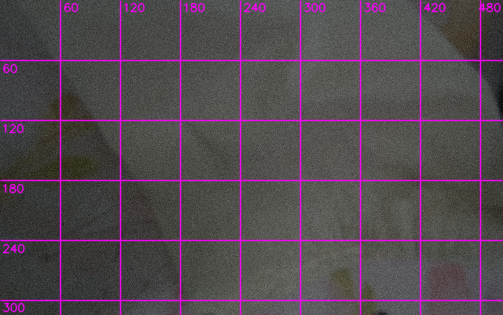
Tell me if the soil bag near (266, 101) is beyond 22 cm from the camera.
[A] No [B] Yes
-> A
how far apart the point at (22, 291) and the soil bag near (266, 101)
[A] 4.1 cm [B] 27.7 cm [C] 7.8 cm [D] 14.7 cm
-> D
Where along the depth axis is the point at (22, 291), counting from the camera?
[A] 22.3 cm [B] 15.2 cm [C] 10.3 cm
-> B
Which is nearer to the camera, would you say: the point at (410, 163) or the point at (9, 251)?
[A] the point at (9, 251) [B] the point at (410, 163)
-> B
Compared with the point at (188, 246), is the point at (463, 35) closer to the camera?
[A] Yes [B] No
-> B
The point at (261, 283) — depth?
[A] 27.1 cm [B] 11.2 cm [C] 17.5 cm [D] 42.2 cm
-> C
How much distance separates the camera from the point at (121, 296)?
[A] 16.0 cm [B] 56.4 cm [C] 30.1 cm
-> A
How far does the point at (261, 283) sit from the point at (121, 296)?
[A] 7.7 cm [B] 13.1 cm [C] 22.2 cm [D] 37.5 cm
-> A
